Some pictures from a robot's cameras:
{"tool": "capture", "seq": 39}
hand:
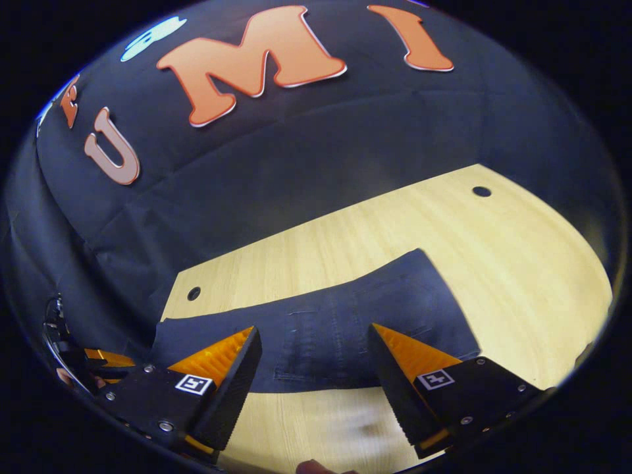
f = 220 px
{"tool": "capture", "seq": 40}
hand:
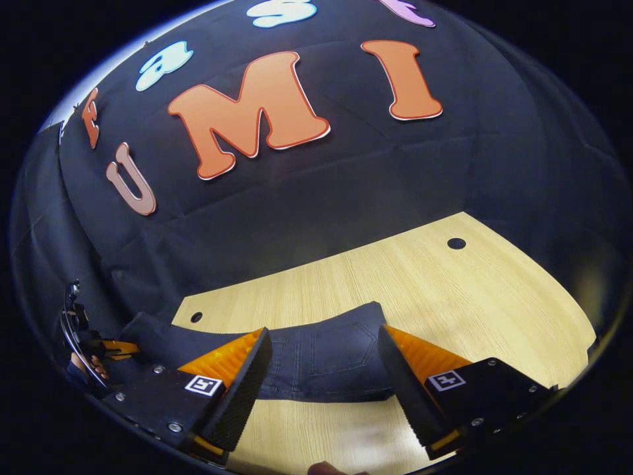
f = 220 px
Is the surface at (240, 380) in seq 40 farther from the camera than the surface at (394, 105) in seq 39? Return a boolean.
false

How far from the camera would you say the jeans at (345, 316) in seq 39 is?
0.301 meters

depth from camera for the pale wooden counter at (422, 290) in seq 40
0.431 meters

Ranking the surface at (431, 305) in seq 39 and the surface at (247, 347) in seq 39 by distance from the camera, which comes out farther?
the surface at (431, 305) in seq 39

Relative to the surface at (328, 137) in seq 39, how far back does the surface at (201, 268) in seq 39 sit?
0.222 meters

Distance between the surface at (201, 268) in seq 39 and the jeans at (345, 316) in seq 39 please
0.569 meters

